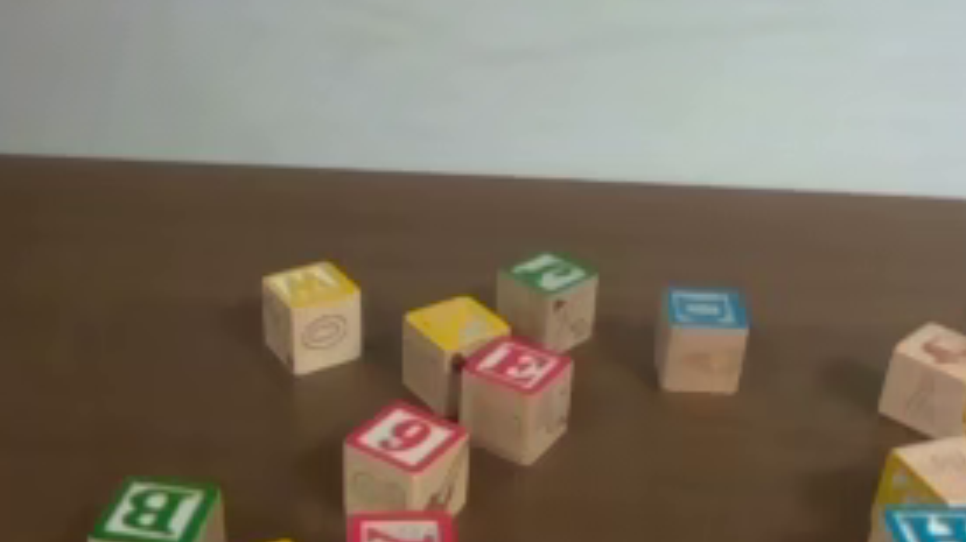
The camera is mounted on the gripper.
Jaw opening for the yellow-faced cube at x=313, y=302 (mm)? Answer in a sentence.
Answer: Edge to edge, the yellow-faced cube at x=313, y=302 spans 37 millimetres.
